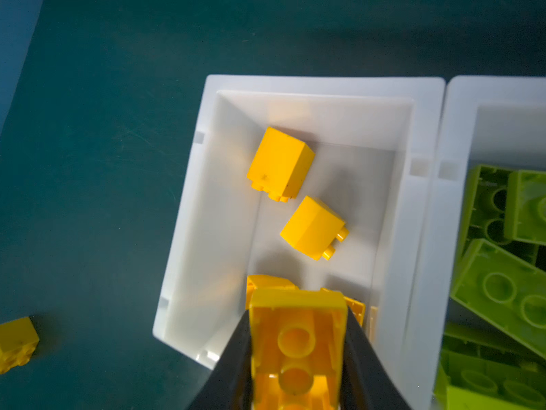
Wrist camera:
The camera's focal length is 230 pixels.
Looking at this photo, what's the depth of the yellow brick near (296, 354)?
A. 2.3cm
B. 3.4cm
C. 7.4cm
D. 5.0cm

C

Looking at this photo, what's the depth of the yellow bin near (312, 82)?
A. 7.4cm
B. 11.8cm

B

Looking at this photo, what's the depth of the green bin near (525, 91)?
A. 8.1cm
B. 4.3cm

A

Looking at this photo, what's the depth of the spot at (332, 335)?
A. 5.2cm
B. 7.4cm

B

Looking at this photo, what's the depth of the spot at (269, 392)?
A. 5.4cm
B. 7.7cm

B

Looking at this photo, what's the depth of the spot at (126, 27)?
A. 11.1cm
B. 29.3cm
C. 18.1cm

B

